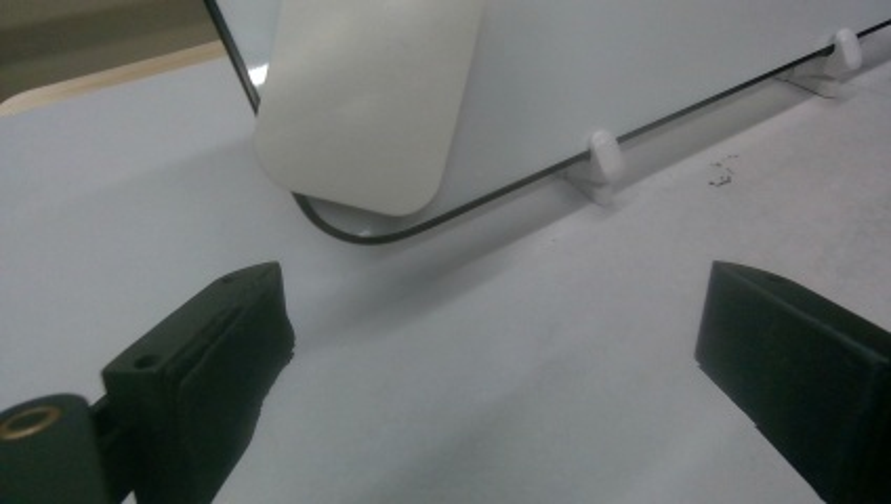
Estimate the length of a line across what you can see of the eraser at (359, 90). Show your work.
Physical span ≈ 6.3 cm
Edge pixels: (270, 71), (459, 113)
Span in pixels = √((459 - 270)² + (113 - 71)²) = 194 px
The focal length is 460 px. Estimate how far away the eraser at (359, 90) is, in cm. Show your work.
Depth = focal length × physical span / span in pixels = 460 × 6.3 / 194 = 14.9 cm
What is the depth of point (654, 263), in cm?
19.6
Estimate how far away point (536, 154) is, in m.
0.20
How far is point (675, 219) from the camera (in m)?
0.21
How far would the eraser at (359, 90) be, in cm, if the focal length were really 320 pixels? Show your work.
Depth = focal length × physical span / span in pixels = 320 × 6.3 / 194 = 10.4 cm
